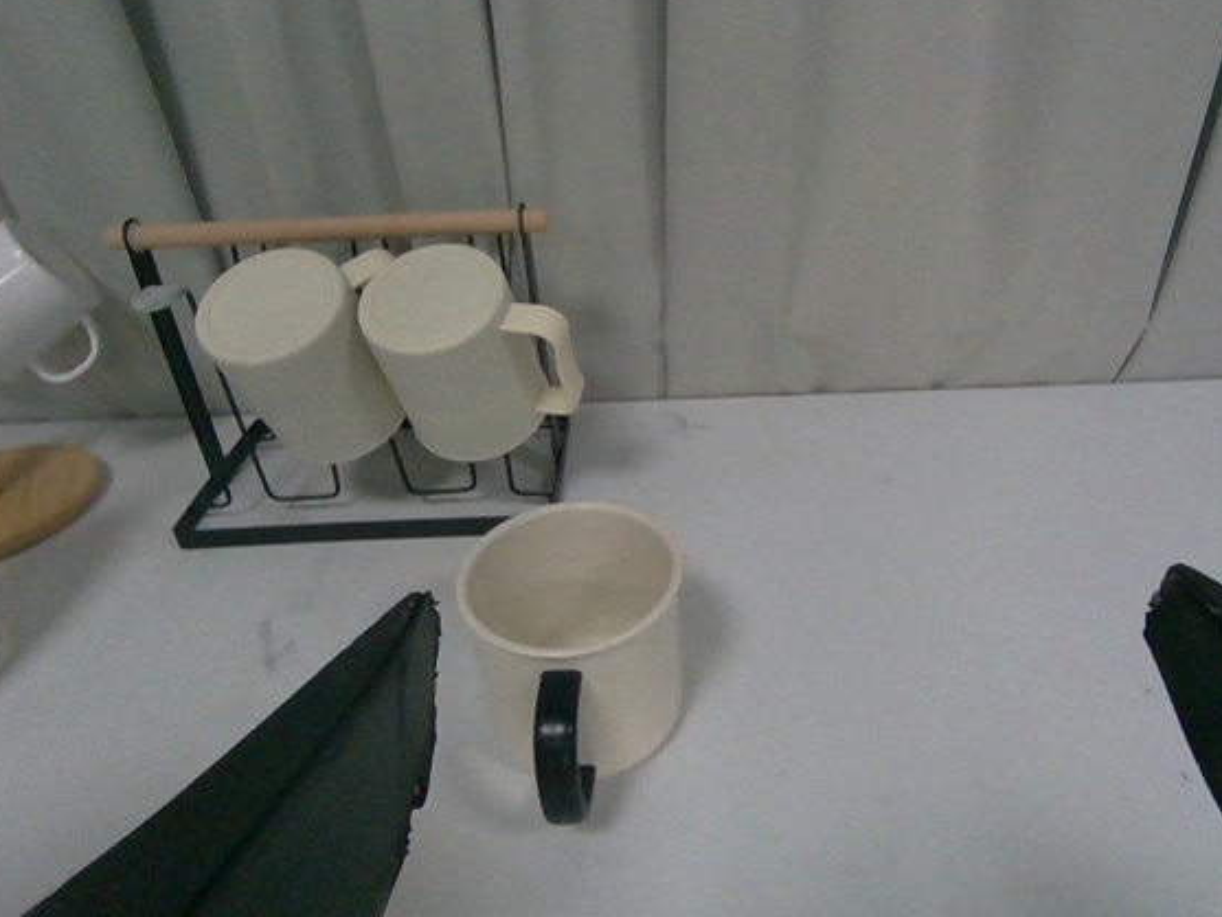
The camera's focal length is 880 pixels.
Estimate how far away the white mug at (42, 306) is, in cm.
51.5
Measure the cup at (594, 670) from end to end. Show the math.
True size ≈ 11.9 cm
Edges: (547, 508), (624, 769)
Apparent size = √((624 - 547)² + (769 - 508)²) = 272 px
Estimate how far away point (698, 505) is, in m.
0.541
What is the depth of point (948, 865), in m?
0.339
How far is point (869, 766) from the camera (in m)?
0.377
